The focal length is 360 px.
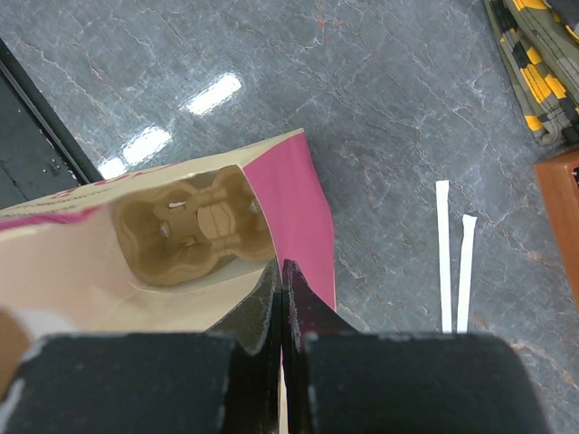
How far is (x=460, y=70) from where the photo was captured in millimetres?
381

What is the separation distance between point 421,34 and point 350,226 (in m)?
0.220

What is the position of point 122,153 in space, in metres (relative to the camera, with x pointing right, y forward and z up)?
(-0.186, 0.397, 0.073)

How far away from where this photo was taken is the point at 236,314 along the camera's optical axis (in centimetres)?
8.9

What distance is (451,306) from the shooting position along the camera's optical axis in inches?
16.57

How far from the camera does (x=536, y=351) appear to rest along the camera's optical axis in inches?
16.94

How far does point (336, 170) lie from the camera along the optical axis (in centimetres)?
39.8

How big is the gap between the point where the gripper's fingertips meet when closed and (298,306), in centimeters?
5.7

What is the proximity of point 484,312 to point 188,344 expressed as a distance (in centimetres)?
47.2

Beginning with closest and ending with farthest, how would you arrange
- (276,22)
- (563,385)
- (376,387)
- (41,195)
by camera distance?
(376,387) < (276,22) < (41,195) < (563,385)

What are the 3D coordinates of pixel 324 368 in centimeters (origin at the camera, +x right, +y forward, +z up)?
(0.3, 3.2, -1.4)

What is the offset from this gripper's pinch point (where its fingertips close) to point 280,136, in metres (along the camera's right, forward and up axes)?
(-0.005, 0.227, 0.107)

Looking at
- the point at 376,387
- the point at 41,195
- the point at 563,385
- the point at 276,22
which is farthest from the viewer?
the point at 563,385

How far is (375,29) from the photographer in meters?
0.375

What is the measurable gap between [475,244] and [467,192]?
0.063 m

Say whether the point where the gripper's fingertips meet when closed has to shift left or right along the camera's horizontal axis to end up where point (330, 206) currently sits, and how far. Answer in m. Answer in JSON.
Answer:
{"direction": "right", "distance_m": 0.051}

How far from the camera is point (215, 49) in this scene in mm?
379

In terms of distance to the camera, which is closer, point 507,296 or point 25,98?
point 25,98

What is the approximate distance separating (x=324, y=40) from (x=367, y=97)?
7.6 centimetres

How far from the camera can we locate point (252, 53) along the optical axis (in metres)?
0.380

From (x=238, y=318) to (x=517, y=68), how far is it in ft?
1.375

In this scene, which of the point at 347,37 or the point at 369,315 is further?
the point at 369,315

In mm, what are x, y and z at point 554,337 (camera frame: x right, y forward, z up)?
(325, 427, -146)

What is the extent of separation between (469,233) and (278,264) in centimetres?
34.4

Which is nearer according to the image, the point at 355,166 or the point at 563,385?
the point at 355,166

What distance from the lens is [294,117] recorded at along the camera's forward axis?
39.0 centimetres

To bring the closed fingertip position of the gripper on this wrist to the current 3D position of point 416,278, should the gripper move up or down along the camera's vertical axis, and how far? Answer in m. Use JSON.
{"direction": "down", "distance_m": 0.051}
